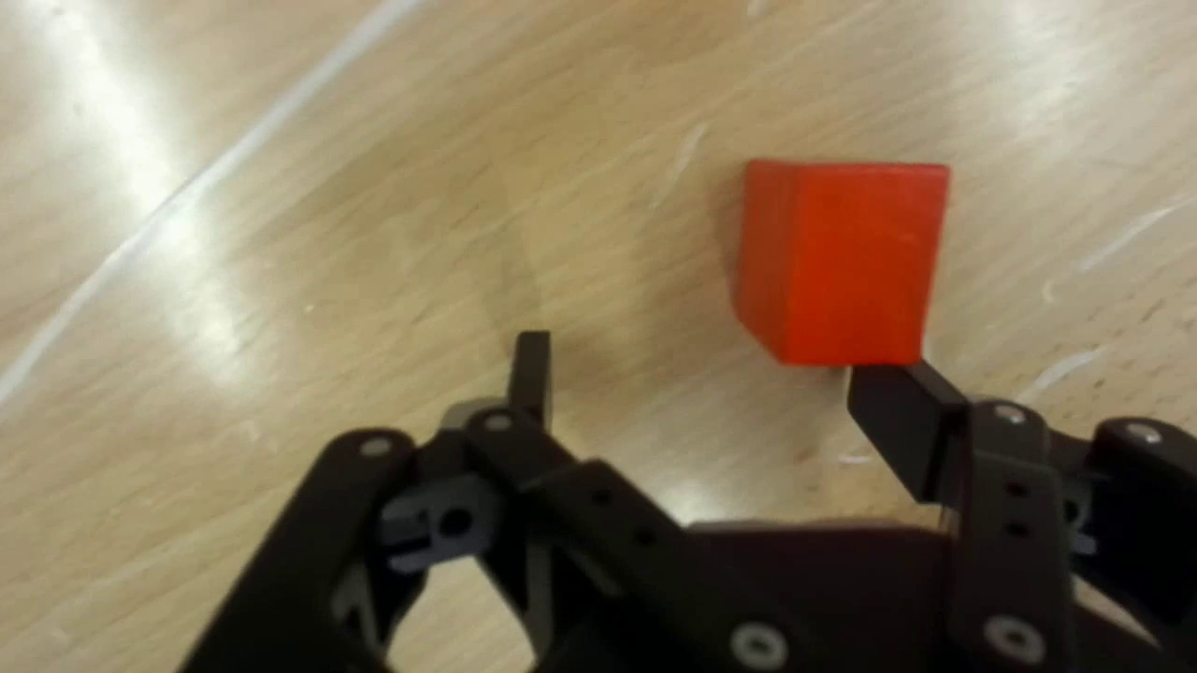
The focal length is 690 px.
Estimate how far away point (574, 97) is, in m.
0.156
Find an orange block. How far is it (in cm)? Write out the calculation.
Pixel: (842, 218)
Edge pixels: (837, 364), (845, 164)
Apparent size = √((845 - 837)² + (364 - 164)²) = 200 px
True size ≈ 3.6 cm
Depth = focal length · true size / apparent size = 690 · 3.6 / 200 = 12.4 cm
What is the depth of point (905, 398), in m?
0.145
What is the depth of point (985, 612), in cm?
7.0
